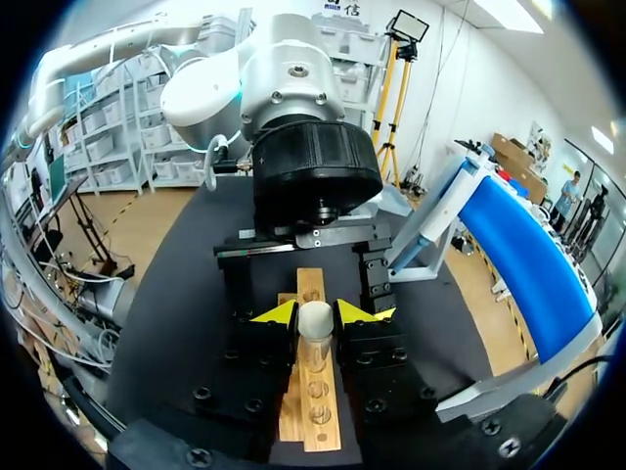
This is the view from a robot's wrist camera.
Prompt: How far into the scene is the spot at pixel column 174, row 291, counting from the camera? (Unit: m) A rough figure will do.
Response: It's roughly 0.31 m from the lens.

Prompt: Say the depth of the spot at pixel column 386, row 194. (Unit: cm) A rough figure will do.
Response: The spot at pixel column 386, row 194 sits about 62 cm away.

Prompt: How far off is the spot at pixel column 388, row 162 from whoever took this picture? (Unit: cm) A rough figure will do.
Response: 228 cm, roughly.

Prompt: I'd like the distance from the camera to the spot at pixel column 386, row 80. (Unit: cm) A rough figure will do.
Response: It's 121 cm away.

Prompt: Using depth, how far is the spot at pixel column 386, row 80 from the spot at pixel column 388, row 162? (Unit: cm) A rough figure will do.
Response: 117 cm

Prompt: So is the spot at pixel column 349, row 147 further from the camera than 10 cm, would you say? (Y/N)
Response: N.

